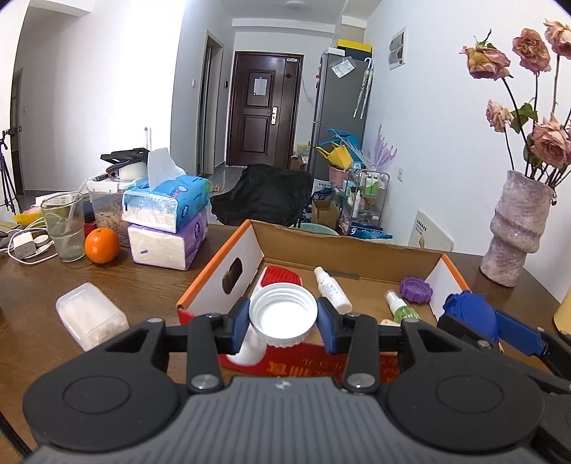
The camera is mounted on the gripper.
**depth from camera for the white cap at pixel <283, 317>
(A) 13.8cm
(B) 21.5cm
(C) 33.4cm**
A

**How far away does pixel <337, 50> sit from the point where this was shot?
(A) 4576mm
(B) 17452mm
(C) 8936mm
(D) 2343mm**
D

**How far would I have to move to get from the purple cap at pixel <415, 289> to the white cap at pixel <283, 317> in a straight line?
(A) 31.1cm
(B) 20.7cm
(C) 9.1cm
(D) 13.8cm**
A

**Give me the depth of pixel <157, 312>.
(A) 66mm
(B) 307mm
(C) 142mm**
B

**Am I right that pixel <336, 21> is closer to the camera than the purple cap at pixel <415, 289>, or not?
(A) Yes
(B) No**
B

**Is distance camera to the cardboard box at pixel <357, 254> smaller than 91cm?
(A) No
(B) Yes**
B

